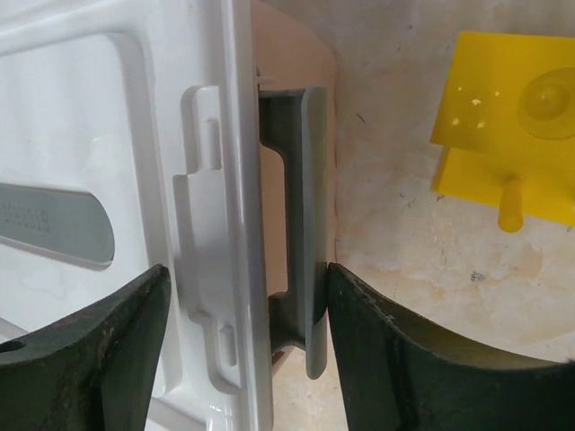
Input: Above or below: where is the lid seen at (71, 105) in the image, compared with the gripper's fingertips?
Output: above
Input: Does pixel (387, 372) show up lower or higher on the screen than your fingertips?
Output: lower
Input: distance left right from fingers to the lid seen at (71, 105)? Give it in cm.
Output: left: 6.8 centimetres
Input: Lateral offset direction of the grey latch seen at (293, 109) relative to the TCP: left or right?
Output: right
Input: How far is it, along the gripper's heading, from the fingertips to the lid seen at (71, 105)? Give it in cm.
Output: 4.8 centimetres
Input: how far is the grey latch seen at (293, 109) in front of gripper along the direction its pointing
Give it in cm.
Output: 2.2 centimetres
